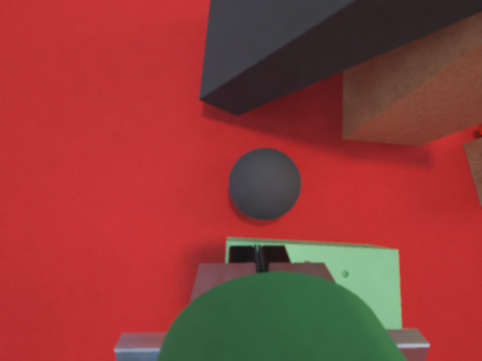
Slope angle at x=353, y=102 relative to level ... 90°
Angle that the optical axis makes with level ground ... 81°
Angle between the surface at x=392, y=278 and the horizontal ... 0°
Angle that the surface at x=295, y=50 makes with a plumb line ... 0°
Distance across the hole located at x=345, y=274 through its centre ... 0.2 inches
